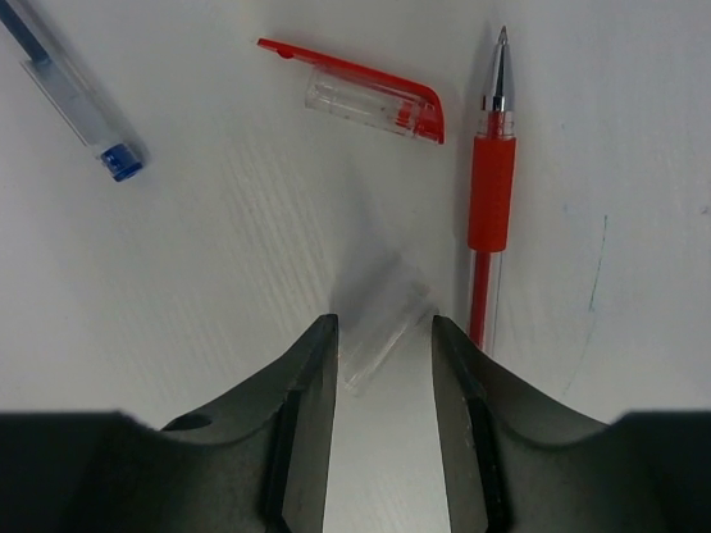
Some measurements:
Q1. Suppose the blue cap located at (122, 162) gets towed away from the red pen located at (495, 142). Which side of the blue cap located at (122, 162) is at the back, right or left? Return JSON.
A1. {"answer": "right"}

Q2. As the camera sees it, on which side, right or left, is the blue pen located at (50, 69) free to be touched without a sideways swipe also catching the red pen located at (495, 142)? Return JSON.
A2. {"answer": "left"}

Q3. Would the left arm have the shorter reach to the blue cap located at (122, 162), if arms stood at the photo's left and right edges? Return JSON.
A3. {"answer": "yes"}

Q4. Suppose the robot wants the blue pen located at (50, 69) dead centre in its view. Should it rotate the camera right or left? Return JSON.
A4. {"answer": "left"}

